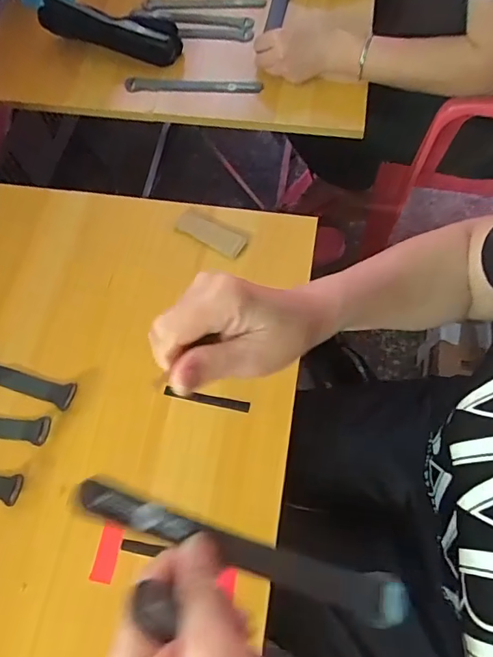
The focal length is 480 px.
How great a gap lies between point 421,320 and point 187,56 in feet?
1.884

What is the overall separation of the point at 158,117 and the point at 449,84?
1.309 feet

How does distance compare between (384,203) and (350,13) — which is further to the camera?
(384,203)

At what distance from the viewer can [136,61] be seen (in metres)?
0.719

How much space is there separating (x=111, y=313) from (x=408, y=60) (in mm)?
503

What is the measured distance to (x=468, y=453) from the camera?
33.6 cm

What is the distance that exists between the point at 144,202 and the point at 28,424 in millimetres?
279

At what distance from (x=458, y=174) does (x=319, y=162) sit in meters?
0.251

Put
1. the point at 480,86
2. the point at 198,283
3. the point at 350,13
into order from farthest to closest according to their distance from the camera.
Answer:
the point at 350,13 > the point at 480,86 > the point at 198,283

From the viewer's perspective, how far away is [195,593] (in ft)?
0.821

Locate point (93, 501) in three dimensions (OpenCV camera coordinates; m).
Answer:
(-0.078, 0.089, 0.247)

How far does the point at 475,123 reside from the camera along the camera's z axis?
73.5cm

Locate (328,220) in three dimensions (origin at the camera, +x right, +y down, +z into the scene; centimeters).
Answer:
(20.5, -27.2, 121.2)

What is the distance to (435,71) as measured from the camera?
61.5 centimetres

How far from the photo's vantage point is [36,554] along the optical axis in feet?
1.371

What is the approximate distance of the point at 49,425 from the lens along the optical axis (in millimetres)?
459

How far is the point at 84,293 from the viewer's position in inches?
20.81

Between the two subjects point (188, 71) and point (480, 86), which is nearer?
point (480, 86)

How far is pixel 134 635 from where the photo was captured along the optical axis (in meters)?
0.234

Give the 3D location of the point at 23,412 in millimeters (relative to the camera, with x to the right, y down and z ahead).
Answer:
(-217, 82, 468)

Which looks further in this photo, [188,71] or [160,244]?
[188,71]

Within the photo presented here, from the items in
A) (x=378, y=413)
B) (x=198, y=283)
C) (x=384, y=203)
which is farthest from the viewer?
(x=384, y=203)
